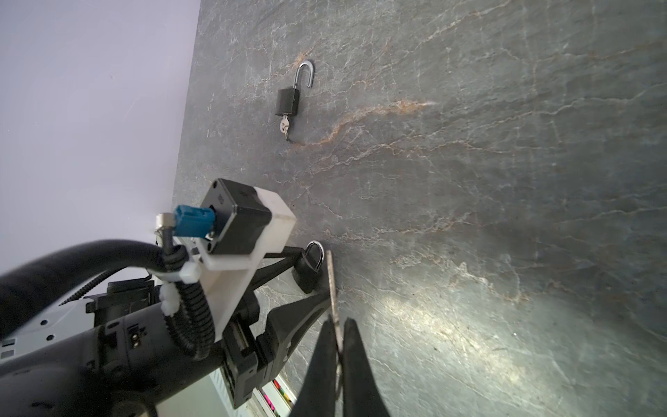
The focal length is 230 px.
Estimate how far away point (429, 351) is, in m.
0.171
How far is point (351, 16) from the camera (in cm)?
23.6
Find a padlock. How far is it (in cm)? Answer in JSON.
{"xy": [306, 272], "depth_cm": 25.0}
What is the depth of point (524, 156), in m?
0.142
